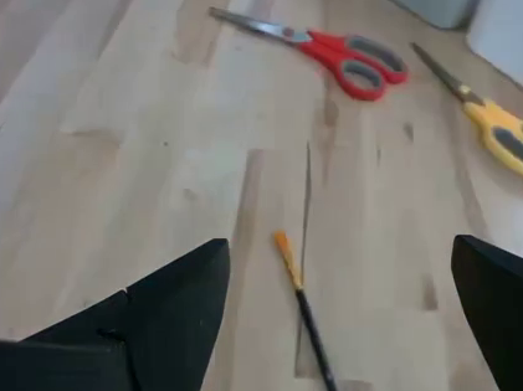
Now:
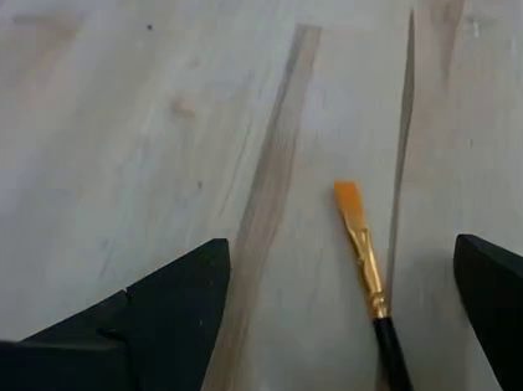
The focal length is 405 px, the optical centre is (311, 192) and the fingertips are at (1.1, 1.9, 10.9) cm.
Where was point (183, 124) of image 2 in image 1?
[190, 204]
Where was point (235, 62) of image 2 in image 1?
[217, 168]
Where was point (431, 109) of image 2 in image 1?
[319, 196]
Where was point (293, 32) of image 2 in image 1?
[247, 153]
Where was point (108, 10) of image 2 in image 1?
[138, 130]
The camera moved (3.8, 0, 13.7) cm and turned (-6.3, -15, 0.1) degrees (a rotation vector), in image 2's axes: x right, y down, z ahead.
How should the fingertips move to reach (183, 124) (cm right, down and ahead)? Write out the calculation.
Match in image 1: (190, 204)
Lens distortion: small
With the camera's turn undone = (190, 204) rotated by (6.3, 15, -0.1) degrees = (299, 160)
Disparity in x = 299 - 183 = 116 px
Pixels from centre = 299 - 311 = -12 px
Depth = (focal length * move right - pixels from centre * move ahead) / disparity = (405 * 3.8 - (-12) * 13.7) / 116 = (1539 - (-164.4)) / 116 = 1703.4 / 116 = 14.7 cm
Right of the camera = (x - centre x) * depth / focal length = (183 - 311) * 14.7 / 405 = -4.6 cm
Down from the camera = (y - centre y) * depth / focal length = (124 - 192) * 14.7 / 405 = -2.5 cm
From the fingertips = (right, down, depth) - fingertips = (-4.6, -2.5, 14.7) - (1.1, 1.9, 10.9) = (-5.7, -4.4, 3.8) cm
Is that point where the fingertips would close? no
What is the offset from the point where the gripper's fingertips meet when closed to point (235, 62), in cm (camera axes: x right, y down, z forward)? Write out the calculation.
Match in image 1: (217, 168)
Lens distortion: small
With the camera's turn undone = (217, 168) rotated by (6.3, 15, -0.1) degrees = (324, 124)
Disparity in x = 324 - 235 = 89 px
Pixels from centre = 324 - 311 = 13 px
Depth = (focal length * move right - pixels from centre * move ahead) / disparity = (405 * 3.8 - 13 * 13.7) / 89 = (1539 - 178.1) / 89 = 1360.9 / 89 = 15.3 cm
Right of the camera = (x - centre x) * depth / focal length = (235 - 311) * 15.3 / 405 = -2.9 cm
Down from the camera = (y - centre y) * depth / focal length = (62 - 192) * 15.3 / 405 = -4.9 cm
From the fingertips = (right, down, depth) - fingertips = (-2.9, -4.9, 15.3) - (1.1, 1.9, 10.9) = (-4.0, -6.8, 4.4) cm
Is that point where the fingertips would close? no
